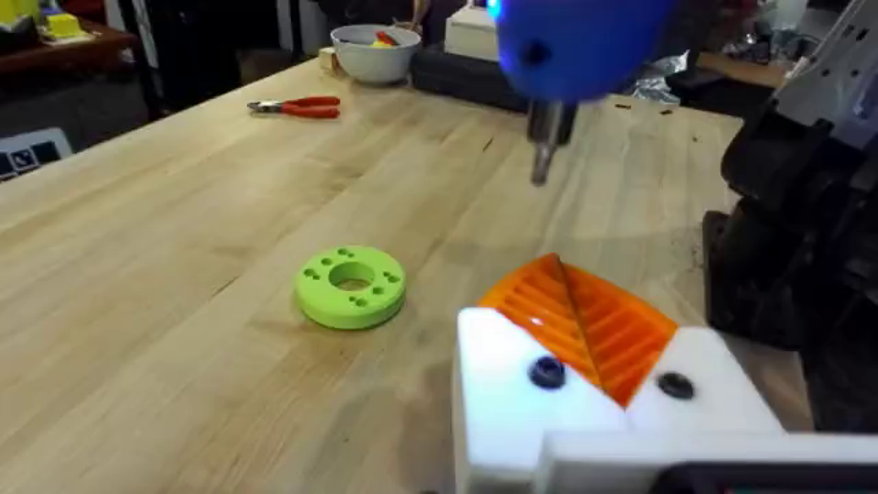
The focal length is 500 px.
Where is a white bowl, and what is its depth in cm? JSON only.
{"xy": [376, 66], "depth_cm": 81.6}
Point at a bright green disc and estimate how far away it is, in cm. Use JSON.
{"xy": [349, 281], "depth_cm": 42.9}
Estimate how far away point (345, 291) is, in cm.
39.4
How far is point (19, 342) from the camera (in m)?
0.357
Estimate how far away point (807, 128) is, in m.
0.366
